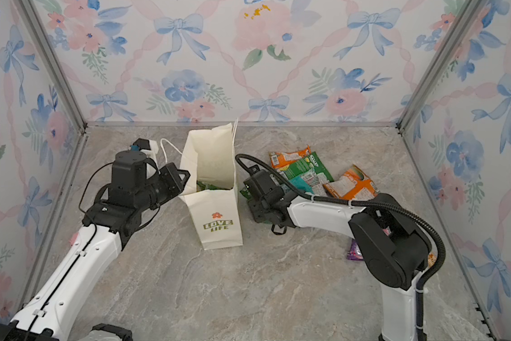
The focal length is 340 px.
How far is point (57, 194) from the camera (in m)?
1.10
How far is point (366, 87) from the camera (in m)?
1.16
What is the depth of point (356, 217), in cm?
54.5
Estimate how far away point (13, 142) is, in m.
0.88
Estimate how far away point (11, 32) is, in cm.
87.2
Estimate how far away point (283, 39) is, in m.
1.02
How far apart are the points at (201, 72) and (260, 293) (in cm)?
69.3
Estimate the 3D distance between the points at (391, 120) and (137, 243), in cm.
100.5
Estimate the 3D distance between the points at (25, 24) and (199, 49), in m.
0.48
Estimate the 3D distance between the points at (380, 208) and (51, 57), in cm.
98.6
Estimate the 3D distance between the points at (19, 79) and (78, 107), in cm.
29.6
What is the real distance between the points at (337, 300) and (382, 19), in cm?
78.3
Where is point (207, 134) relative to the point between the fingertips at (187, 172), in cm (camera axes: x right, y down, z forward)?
4.5, -9.6, 6.3
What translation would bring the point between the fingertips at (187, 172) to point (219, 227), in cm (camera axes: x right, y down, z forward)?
7.5, 14.1, 4.5
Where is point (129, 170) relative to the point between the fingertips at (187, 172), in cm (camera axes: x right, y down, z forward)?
-7.8, -1.4, -21.9
